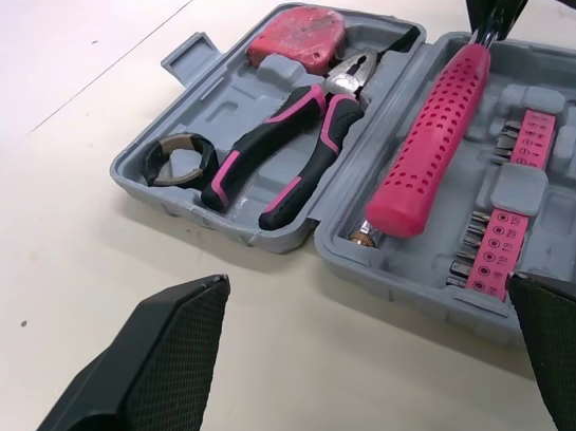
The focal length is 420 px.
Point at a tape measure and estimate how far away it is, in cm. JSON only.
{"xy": [298, 31], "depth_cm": 26.9}
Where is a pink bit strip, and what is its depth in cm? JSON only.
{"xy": [498, 254], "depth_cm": 17.2}
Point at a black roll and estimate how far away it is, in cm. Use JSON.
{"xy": [174, 158], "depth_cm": 22.7}
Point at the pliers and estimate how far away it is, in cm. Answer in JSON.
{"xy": [257, 148], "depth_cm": 22.2}
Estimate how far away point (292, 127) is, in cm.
23.4
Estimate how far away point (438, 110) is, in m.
0.185
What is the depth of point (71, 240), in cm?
21.5
